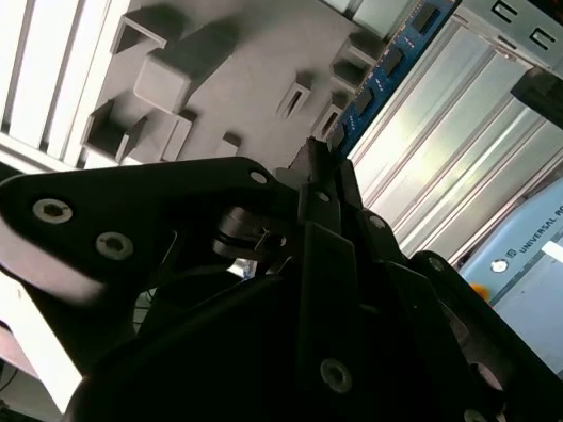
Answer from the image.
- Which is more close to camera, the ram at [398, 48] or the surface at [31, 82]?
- The ram at [398, 48].
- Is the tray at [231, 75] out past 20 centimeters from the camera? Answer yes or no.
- Yes.
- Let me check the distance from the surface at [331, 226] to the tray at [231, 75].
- 29.5 centimeters.
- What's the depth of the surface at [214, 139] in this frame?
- 40.5 centimeters.
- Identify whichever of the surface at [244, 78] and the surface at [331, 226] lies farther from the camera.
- The surface at [244, 78].
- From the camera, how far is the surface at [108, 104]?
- 38.7 centimeters.
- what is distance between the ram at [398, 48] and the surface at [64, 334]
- 12.8 centimeters.
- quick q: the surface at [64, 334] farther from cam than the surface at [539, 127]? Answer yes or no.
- No.
